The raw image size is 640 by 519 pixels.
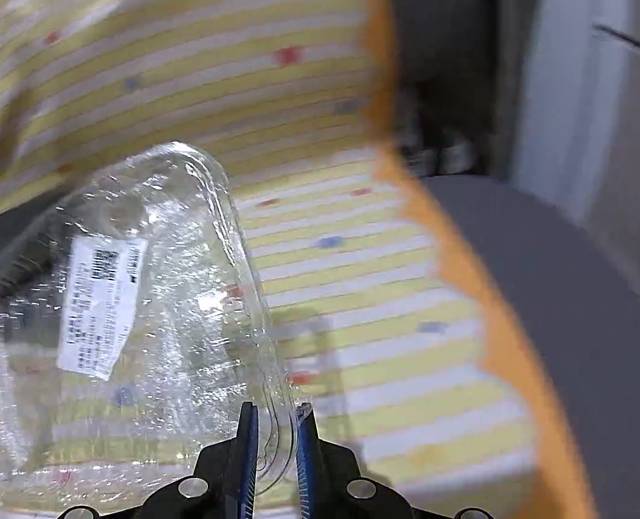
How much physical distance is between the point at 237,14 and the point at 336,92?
0.106m

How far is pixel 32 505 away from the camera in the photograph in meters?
0.120

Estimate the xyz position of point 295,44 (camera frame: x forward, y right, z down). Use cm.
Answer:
(26.2, -1.3, -17.4)

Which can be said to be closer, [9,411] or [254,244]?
[9,411]

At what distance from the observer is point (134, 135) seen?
27.2 centimetres

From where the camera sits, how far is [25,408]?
0.168 metres

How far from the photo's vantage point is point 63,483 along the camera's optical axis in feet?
0.442

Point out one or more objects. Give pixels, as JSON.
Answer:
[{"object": "clear container", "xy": [124, 335]}]

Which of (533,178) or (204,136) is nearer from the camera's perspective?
(204,136)

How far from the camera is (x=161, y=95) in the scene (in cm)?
25.7

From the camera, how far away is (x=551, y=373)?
16.6 cm

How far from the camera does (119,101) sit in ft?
0.819

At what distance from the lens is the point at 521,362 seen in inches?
6.89

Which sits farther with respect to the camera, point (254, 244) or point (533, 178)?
point (533, 178)

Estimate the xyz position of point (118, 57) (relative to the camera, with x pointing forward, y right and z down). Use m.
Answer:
(0.228, -0.147, -0.167)

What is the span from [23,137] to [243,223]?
0.720 feet

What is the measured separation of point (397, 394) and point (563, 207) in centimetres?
47.9

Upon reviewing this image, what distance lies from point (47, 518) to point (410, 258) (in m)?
0.270
